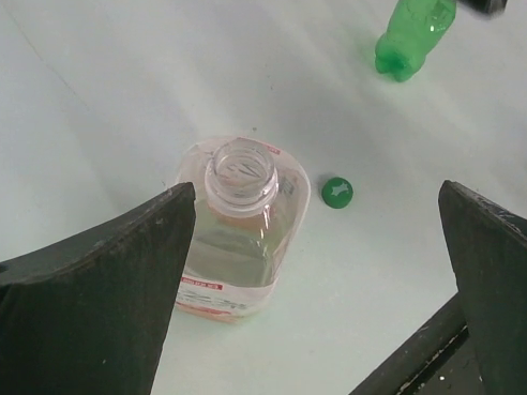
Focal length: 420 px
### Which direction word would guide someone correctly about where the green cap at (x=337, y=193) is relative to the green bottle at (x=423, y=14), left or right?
left

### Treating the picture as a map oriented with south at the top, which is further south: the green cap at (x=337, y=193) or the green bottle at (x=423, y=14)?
the green bottle

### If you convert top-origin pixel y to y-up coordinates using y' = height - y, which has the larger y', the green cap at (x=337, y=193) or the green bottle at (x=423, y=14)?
the green bottle

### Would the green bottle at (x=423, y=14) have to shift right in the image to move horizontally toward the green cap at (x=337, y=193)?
no

